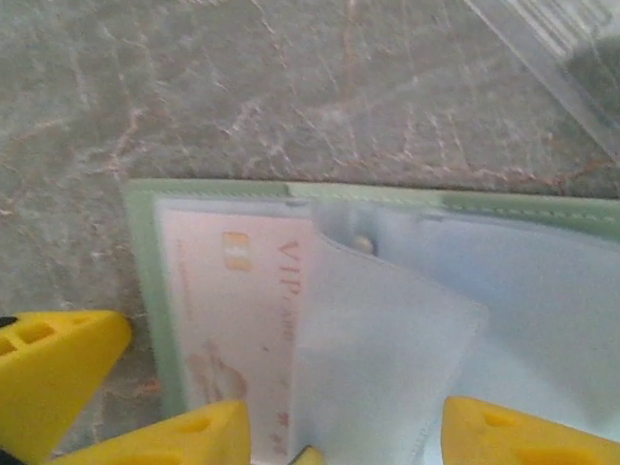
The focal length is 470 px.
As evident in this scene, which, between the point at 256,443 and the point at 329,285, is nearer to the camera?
the point at 329,285

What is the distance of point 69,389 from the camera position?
0.177m

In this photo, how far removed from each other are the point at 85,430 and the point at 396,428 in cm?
17.0

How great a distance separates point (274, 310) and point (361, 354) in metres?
0.029

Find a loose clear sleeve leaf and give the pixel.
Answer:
[385,367]

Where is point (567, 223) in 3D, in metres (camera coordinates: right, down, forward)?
(0.056, -0.002, 0.099)

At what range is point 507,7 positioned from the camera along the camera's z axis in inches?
3.75

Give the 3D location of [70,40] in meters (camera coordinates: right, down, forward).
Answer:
(-0.082, -0.066, 0.168)

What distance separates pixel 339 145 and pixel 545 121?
5.0cm

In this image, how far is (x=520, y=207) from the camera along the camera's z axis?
103mm

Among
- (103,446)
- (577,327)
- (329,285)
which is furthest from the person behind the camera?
(329,285)

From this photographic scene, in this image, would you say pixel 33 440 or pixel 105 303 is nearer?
pixel 33 440

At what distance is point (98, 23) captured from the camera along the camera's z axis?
158 millimetres

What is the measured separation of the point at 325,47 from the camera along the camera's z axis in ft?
0.390

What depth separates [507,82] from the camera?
0.098m

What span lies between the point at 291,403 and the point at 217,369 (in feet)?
0.092

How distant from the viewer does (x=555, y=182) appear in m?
0.098

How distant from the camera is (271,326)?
141mm
